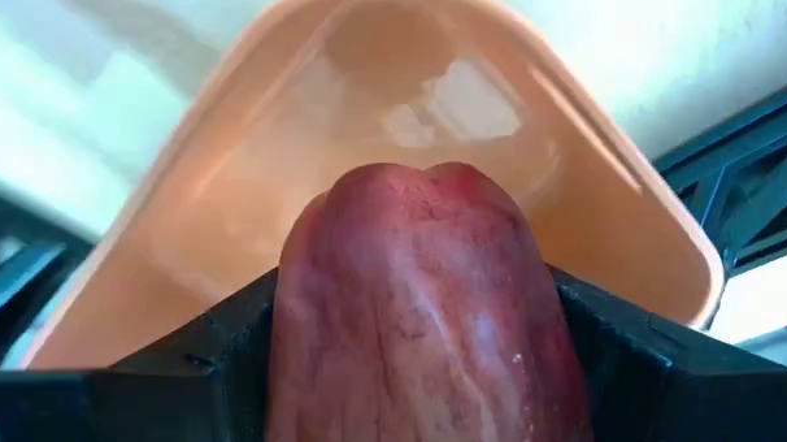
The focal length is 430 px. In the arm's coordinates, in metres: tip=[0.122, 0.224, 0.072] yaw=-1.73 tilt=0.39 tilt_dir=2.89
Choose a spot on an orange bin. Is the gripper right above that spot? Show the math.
Orange bin: pixel (385, 70)
Where the gripper would land: (422, 127)
Error right in the image ~ -0.015 m
Error up in the image ~ 0.021 m
Image right, in the arm's axes = (cos(yaw), sin(yaw)) = (cos(-1.73), sin(-1.73)) = (-0.159, -0.987)
Image up, in the arm's axes = (-sin(yaw), cos(yaw)) = (0.987, -0.159)
Move = error right * image right + error up * image up = -0.015 * (-0.159, -0.987) + 0.021 * (0.987, -0.159) = (0.023, 0.011) m
Target = tip + move = (0.122, 0.224) + (0.023, 0.011) = (0.145, 0.235) m
Distance to move = sqrt(0.023**2 + 0.011**2) = 0.025 m
Lined up (within 0.02 m)? 0.025 >= 0.02, so no
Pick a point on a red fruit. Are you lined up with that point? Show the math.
Red fruit: pixel (426, 360)
Where the gripper would land: (422, 127)
Error right in the image ~ -0.003 m
Error up in the image ~ 0.029 m (measured in the arm's xy plane; from this camera angle, the point appears below the landing spot)
Image right, in the arm's axes = (cos(yaw), sin(yaw)) = (cos(-1.73), sin(-1.73)) = (-0.159, -0.987)
Image up, in the arm's axes = (-sin(yaw), cos(yaw)) = (0.987, -0.159)
Move = error right * image right + error up * image up = -0.003 * (-0.159, -0.987) + 0.029 * (0.987, -0.159) = (0.029, -0.002) m
Target = tip + move = (0.122, 0.224) + (0.029, -0.002) = (0.151, 0.222) m
Distance to move = sqrt(0.029**2 + (-0.002)**2) = 0.029 m
Lined up (within 0.02 m)? 0.029 >= 0.02, so no
